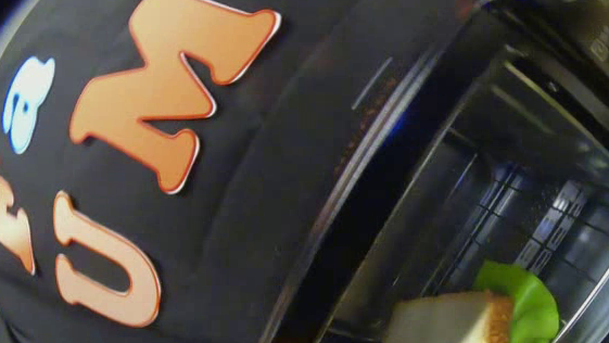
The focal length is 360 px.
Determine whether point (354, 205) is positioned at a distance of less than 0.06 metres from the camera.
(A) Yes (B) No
B
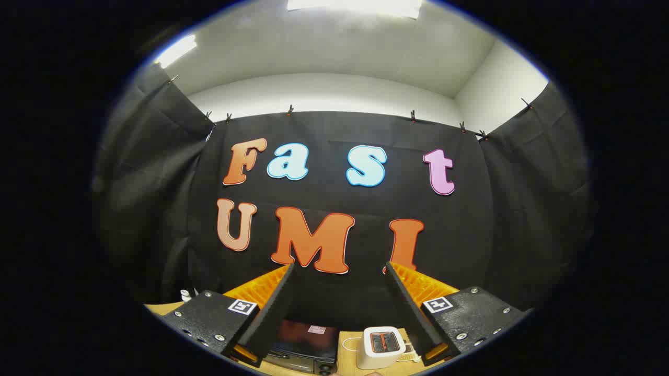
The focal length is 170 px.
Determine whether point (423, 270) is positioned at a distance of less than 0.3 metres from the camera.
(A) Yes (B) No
B
